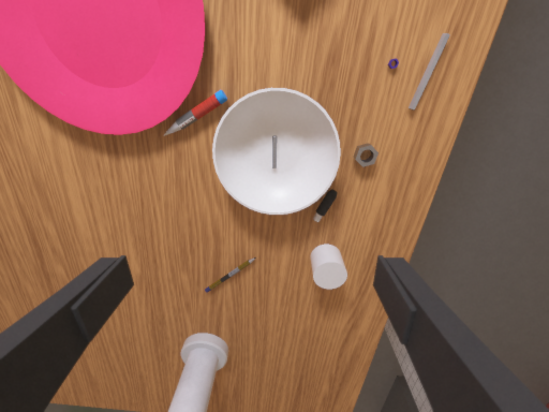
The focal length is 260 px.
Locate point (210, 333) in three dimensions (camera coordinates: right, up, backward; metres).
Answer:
(-0.123, -0.244, -0.497)

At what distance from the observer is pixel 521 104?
1086 millimetres

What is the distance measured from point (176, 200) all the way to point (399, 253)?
1.159 ft

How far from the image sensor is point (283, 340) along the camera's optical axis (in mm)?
499

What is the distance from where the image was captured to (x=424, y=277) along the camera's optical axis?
1.469 metres

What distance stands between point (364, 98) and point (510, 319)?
6.572ft

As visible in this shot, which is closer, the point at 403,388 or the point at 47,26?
the point at 47,26

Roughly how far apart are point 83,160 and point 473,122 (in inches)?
54.84

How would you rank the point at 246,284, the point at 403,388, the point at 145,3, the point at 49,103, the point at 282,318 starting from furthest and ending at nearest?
the point at 403,388 → the point at 282,318 → the point at 246,284 → the point at 49,103 → the point at 145,3

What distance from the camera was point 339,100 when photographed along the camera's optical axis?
0.320 m

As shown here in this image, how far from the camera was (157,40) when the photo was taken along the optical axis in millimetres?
297

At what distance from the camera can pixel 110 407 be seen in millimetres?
613

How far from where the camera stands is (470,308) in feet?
5.088

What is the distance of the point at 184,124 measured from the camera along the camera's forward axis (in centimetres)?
32.6

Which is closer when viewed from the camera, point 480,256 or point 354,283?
point 354,283

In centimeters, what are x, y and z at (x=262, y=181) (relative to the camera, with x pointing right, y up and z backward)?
(-1.7, 3.3, -35.9)

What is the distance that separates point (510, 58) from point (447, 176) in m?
0.499
